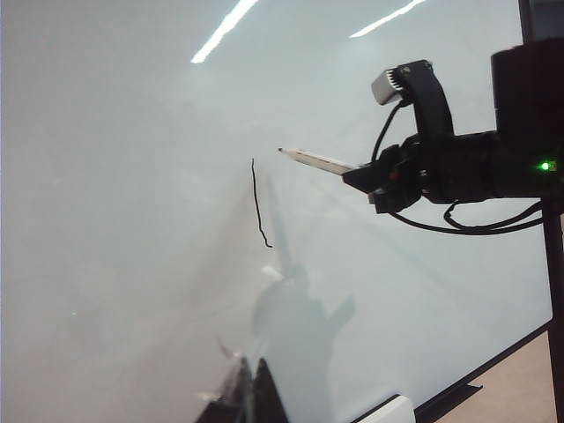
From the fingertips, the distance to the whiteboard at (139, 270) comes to 0.40 m.
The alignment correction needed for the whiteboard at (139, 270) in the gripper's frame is 0.17 m to the left and 0.20 m down.
